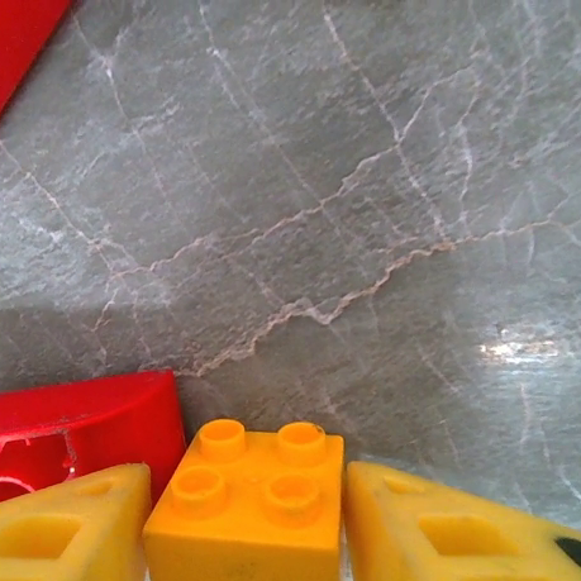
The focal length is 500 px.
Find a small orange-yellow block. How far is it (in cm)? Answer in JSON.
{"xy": [242, 528], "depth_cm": 7.5}
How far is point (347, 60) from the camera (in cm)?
8.2
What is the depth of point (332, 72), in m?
0.083
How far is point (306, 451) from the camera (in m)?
0.089
